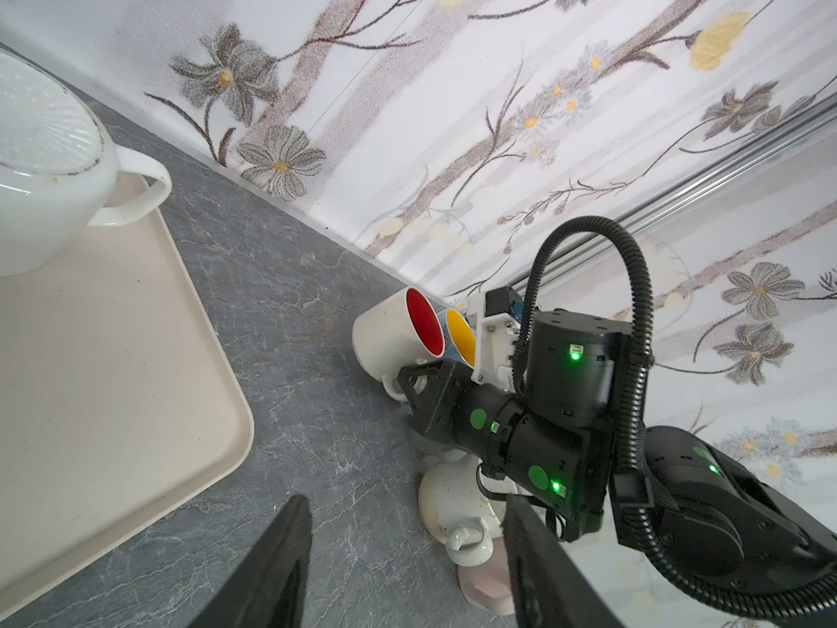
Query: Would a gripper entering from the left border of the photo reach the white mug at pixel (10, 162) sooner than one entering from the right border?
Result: yes
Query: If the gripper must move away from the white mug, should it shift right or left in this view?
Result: right
